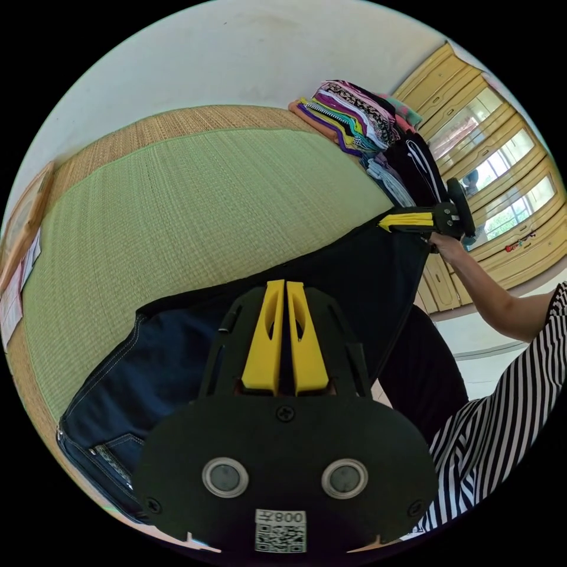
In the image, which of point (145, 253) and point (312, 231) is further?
point (312, 231)

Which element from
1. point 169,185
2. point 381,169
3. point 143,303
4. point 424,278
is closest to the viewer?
point 143,303

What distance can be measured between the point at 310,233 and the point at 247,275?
18.4 centimetres

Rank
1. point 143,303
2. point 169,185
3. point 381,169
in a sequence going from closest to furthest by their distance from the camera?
point 143,303, point 169,185, point 381,169

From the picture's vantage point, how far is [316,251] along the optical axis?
35.7 centimetres

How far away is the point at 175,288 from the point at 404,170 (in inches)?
36.84

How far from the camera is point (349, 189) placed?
518mm

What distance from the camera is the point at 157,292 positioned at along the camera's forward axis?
0.738 ft

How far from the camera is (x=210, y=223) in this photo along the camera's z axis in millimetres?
293

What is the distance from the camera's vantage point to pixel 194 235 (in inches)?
10.79

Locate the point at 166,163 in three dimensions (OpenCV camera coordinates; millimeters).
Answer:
(-311, -321, 287)

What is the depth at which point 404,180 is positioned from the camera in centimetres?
55.1

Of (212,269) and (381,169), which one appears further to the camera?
(381,169)

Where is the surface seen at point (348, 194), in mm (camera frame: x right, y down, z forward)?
(212, -324, 499)

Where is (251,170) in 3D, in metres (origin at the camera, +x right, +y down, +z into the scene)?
(-0.095, -0.316, 0.375)

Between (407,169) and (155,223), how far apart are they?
0.931 meters

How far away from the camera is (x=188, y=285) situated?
24.8 centimetres

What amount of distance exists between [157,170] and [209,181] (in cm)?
15.2

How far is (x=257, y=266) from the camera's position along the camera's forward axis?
30.4 cm

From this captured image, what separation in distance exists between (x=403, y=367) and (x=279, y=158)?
72.3 cm

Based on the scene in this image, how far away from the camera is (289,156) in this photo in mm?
457

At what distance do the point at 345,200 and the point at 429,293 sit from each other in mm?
1956

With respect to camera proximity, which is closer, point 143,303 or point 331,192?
point 143,303
